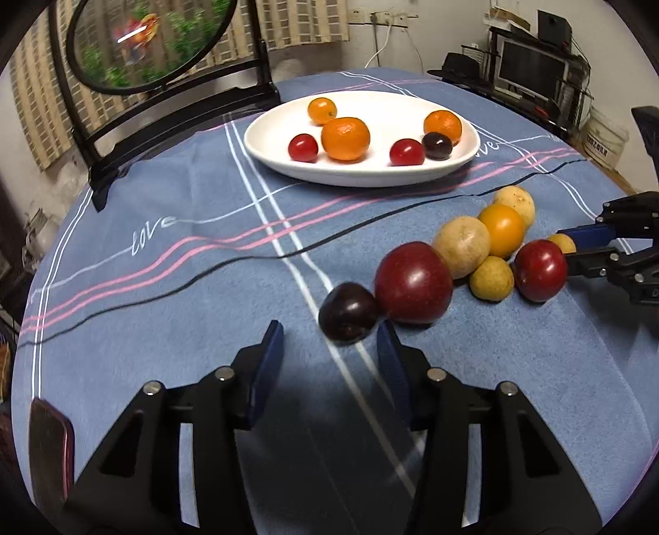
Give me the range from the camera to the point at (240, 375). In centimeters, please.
7.9 cm
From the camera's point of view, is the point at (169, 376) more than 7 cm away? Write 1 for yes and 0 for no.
1
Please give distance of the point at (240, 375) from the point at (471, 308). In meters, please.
0.127 m
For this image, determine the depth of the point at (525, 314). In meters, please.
0.121 m
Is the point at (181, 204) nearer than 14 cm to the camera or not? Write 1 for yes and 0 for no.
0
